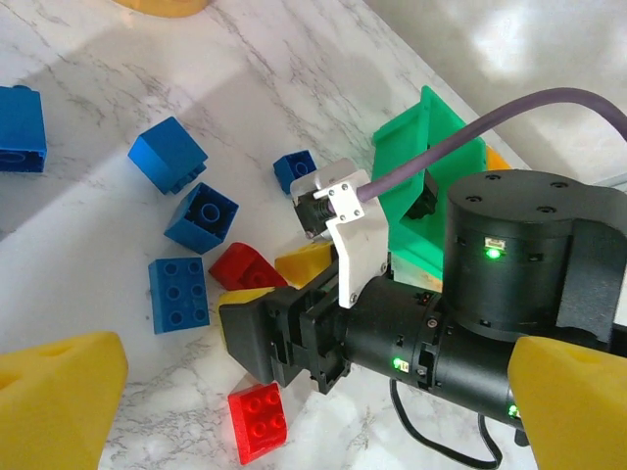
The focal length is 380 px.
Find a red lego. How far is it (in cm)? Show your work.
Location: (258, 416)
Edge pixels: (234, 428), (284, 418)
Apparent size = sqrt((284 - 234)^2 + (428 - 418)^2) = 51 px
Physical size ≈ 3.5 cm
Distance from the camera = focal length * physical size / apparent size = 380 * 3.5 / 51 = 26.1 cm
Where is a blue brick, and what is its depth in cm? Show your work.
Location: (164, 152)
Edge pixels: (146, 176), (189, 136)
Apparent size = sqrt((189 - 146)^2 + (176 - 136)^2) = 59 px
Physical size ≈ 4.3 cm
Distance from the camera = focal length * physical size / apparent size = 380 * 4.3 / 59 = 27.7 cm
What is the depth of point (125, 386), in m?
0.236
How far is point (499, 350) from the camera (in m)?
0.175
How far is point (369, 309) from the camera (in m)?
0.217
